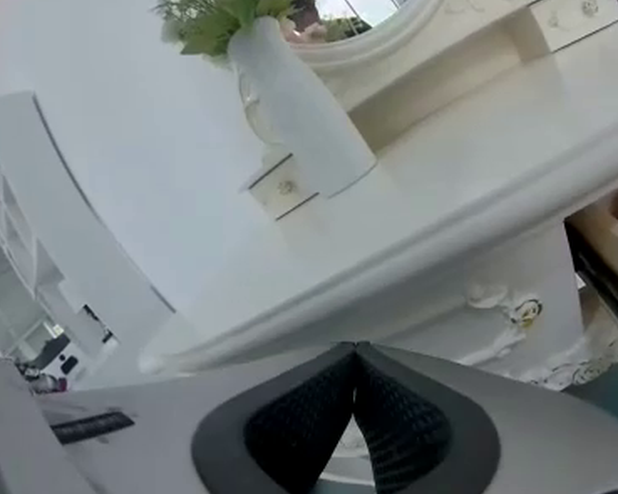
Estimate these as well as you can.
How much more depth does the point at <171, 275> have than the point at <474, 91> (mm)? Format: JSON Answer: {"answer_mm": 639}
